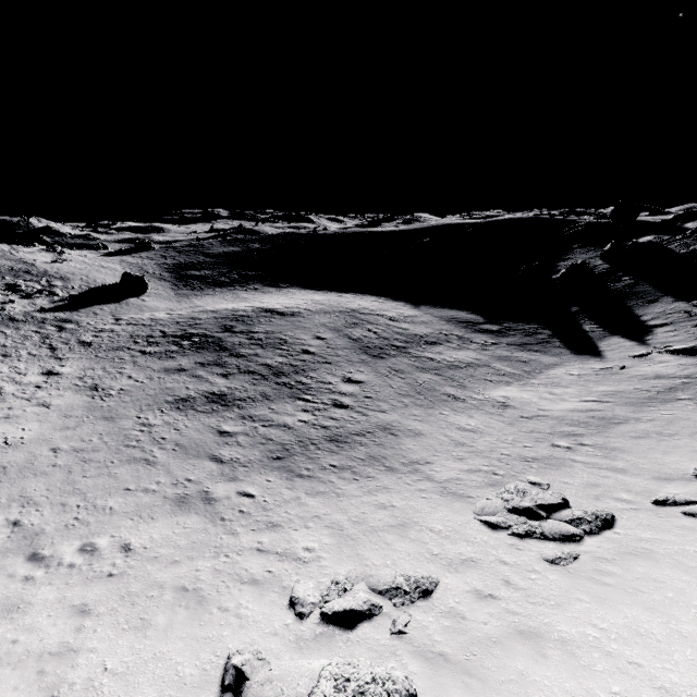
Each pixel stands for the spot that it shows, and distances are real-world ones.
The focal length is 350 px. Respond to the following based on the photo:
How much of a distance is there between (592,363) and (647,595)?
759 inches

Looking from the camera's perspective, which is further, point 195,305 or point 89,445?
point 195,305

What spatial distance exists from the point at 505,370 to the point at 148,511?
21.9 metres

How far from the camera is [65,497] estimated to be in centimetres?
1232

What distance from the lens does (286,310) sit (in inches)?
1446

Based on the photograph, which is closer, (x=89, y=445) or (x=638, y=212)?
(x=89, y=445)

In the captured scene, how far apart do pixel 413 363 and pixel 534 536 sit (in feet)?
51.9

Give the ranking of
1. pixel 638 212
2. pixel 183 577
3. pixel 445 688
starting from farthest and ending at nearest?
pixel 638 212
pixel 183 577
pixel 445 688

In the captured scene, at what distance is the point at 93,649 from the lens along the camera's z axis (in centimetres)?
702

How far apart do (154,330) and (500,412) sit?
28.9 meters

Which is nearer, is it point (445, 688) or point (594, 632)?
point (445, 688)

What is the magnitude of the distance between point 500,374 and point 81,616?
23.1 meters

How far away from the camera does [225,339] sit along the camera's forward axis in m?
28.8

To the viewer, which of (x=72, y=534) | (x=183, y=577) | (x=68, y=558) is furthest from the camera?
(x=72, y=534)

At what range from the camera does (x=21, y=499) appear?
12117mm

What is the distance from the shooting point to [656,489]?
1115cm

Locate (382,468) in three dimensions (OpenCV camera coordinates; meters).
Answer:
(1.41, 4.94, 14.30)

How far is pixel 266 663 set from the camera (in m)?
6.50

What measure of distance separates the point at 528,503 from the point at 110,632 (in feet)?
37.1

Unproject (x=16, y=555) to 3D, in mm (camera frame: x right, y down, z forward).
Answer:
(-9263, 5795, 9734)

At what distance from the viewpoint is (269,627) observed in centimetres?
746

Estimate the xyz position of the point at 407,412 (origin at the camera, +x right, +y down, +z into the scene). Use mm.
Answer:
(3228, 3465, 18953)

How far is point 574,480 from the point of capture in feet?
40.1
